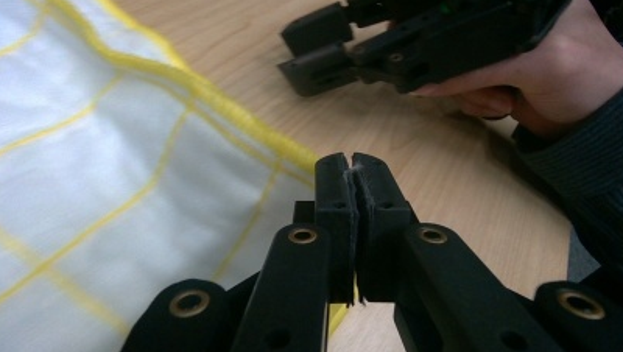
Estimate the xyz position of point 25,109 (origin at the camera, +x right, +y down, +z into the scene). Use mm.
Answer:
(-127, -29, 150)

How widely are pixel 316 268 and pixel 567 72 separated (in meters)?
0.173

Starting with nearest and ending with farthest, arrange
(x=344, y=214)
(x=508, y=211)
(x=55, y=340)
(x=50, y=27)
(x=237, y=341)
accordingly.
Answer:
(x=237, y=341) → (x=344, y=214) → (x=55, y=340) → (x=50, y=27) → (x=508, y=211)

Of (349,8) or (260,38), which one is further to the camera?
(260,38)

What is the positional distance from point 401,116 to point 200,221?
0.150 m

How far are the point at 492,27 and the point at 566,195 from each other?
0.139 meters

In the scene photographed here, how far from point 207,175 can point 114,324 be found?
0.230ft

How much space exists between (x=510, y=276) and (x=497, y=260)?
10 mm

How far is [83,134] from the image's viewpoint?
152 millimetres

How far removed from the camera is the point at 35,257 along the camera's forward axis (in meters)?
0.123

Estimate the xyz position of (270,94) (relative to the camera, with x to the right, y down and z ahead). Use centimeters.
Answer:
(-2.5, -4.9, 20.3)

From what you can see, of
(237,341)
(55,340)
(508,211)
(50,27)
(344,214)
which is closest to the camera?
(237,341)

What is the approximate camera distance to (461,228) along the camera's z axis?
19.4cm

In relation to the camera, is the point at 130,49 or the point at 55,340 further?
the point at 130,49

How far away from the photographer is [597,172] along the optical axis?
190 millimetres

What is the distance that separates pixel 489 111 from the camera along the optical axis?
0.207 meters

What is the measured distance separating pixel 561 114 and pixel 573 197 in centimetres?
5.9

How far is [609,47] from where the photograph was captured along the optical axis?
16.6cm

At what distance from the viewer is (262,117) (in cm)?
19.1

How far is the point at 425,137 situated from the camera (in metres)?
0.226

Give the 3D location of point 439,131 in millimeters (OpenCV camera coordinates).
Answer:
(89, -31, 234)

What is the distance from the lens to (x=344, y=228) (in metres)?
0.079
